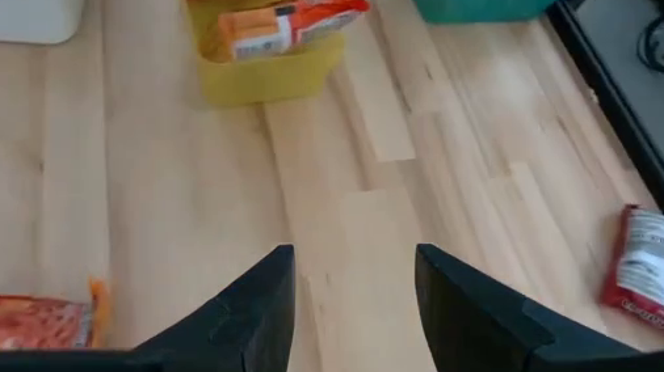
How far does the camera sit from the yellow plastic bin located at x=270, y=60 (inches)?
about 13.4 inches
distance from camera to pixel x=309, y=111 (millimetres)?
about 404 millimetres
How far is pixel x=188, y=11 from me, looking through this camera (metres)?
about 0.412 metres
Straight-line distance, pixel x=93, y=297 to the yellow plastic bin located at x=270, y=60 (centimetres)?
about 21.4 centimetres
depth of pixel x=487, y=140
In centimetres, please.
about 43.6 centimetres
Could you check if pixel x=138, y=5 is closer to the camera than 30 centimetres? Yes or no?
no
